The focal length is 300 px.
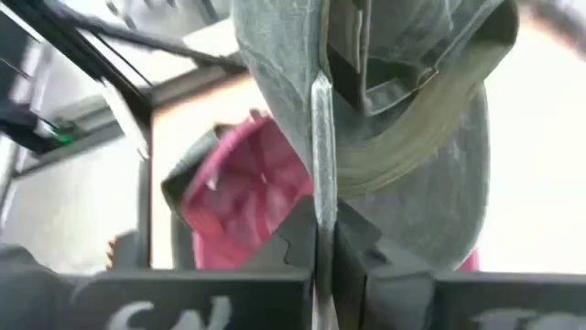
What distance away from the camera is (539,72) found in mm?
440

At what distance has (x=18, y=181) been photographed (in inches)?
80.76

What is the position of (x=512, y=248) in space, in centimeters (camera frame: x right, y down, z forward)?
(25.8, 9.9, 34.5)

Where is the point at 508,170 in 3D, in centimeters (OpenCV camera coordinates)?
(28.5, 0.8, 38.7)

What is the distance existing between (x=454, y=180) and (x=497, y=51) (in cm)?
6.9

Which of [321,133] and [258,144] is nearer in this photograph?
[321,133]

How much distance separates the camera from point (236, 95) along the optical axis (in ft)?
1.963

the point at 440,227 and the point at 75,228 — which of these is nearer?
the point at 440,227

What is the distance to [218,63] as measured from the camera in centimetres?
61.8

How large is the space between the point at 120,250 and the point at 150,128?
44.45 inches

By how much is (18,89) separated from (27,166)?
1007mm

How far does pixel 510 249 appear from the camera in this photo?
1.132 feet

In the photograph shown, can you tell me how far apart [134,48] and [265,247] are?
0.582m

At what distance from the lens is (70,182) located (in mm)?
1894

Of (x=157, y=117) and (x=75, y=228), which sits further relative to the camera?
(x=75, y=228)

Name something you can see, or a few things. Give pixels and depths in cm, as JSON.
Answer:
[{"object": "hat", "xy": [320, 187], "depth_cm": 8.4}]

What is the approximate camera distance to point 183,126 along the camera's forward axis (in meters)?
0.599

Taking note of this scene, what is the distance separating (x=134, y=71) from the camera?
0.594 metres
